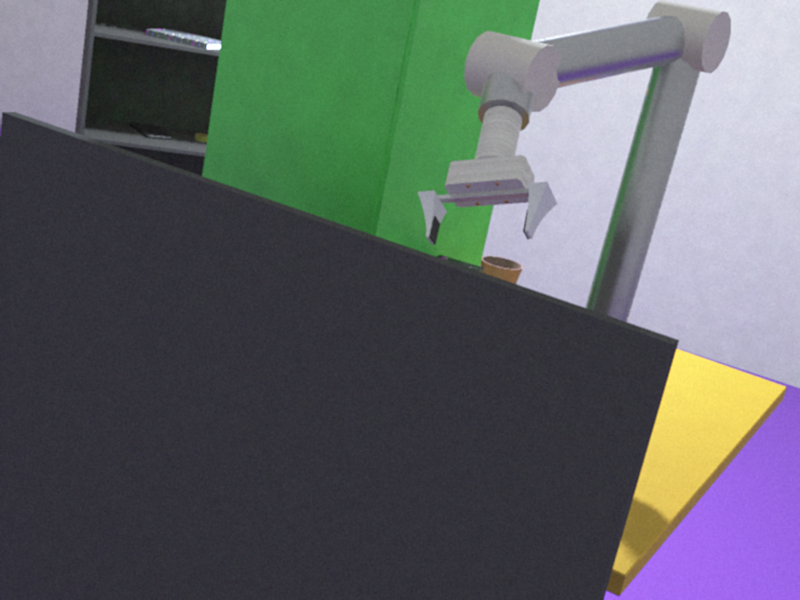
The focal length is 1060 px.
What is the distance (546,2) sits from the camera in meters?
4.605

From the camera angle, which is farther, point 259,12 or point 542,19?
point 542,19

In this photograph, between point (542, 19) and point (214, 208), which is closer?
point (214, 208)

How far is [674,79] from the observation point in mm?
1345

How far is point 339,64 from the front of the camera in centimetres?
145.4

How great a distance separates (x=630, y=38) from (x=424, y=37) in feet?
0.888

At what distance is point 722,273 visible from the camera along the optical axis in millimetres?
4480

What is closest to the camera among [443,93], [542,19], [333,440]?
[333,440]

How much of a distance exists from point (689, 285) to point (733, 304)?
0.198m

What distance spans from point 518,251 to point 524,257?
3.9cm

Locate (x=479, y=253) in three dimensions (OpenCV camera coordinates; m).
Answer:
(0.126, -0.074, 1.679)

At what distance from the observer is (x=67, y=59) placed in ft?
19.276

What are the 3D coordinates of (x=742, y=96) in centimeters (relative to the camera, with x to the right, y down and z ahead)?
(139.5, -82.9, 431.3)

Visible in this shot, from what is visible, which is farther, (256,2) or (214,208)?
(256,2)

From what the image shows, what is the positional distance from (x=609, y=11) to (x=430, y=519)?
12.236ft

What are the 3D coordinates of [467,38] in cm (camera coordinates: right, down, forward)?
(9.3, -36.2, 146.4)

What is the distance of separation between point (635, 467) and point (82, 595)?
0.855 metres

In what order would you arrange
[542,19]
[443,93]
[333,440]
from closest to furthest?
[333,440] < [443,93] < [542,19]

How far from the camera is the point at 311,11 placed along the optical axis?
147.4 centimetres

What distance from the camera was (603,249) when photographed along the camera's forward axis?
1.429 m

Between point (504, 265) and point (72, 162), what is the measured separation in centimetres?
104.0

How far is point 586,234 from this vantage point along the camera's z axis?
4.717 metres

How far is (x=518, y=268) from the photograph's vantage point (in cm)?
215.4
